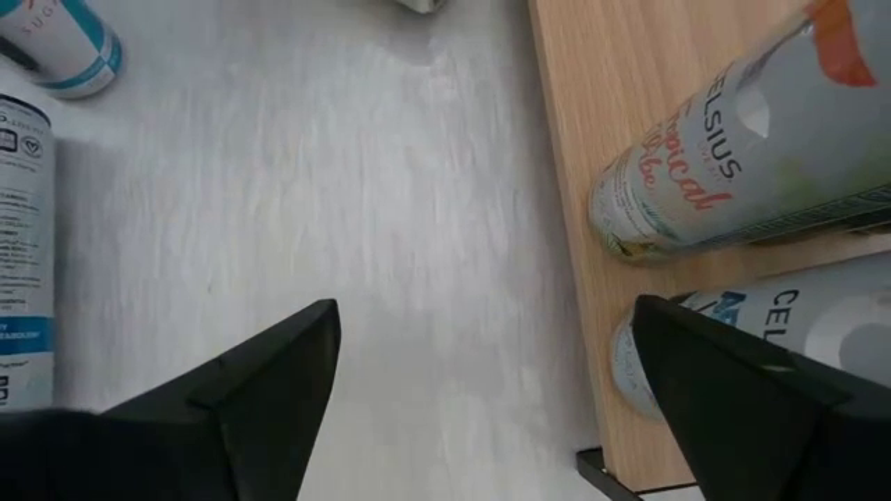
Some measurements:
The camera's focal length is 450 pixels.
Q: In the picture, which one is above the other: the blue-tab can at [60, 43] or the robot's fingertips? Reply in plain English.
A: The blue-tab can at [60, 43] appears above the robot's fingertips in the picture.
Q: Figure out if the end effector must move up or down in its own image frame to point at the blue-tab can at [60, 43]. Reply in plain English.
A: Go up to aim at the blue-tab can at [60, 43].
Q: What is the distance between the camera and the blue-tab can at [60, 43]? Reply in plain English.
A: Roughly 224mm.
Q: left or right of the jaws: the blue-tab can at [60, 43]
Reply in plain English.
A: Left!
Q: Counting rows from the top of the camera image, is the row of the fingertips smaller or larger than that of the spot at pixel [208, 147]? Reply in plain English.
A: The row number is larger for the fingertips.
